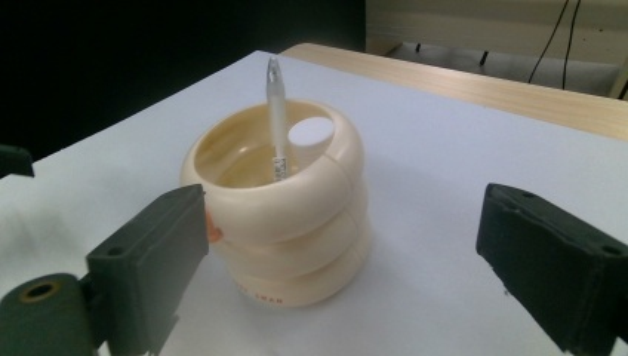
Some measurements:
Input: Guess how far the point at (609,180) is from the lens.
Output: Its depth is about 23.1 centimetres.
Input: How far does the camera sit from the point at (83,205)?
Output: Its depth is about 32.9 centimetres.
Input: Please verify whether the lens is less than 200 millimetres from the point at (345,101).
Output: No.
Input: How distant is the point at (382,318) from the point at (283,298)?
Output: It's about 5.9 centimetres.
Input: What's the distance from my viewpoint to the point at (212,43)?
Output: It's 87.7 centimetres away.
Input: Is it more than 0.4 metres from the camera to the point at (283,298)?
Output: No.
